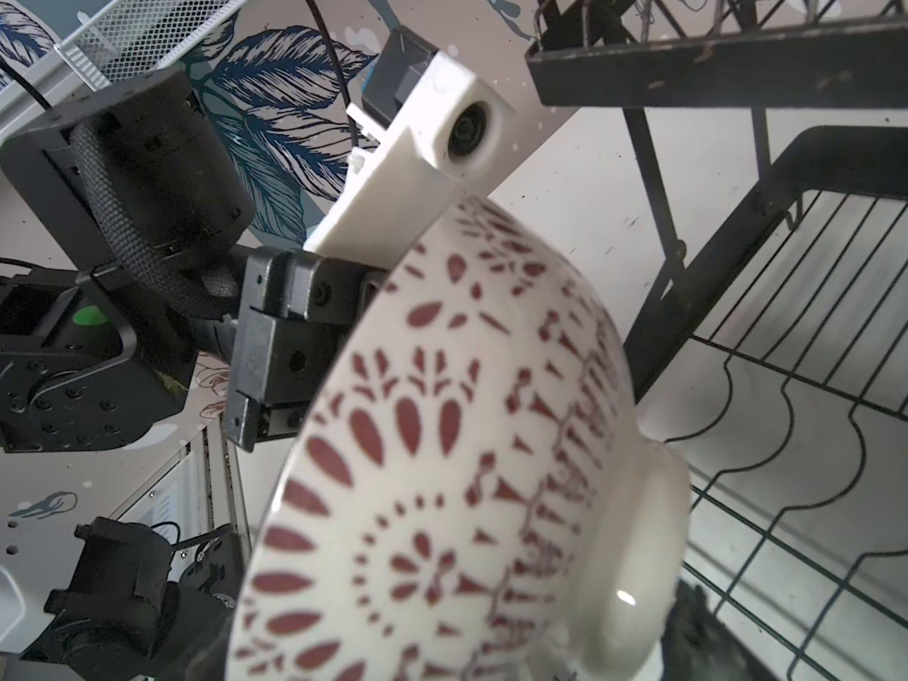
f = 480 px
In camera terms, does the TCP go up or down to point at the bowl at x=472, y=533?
up
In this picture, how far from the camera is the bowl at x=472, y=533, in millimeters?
63 mm
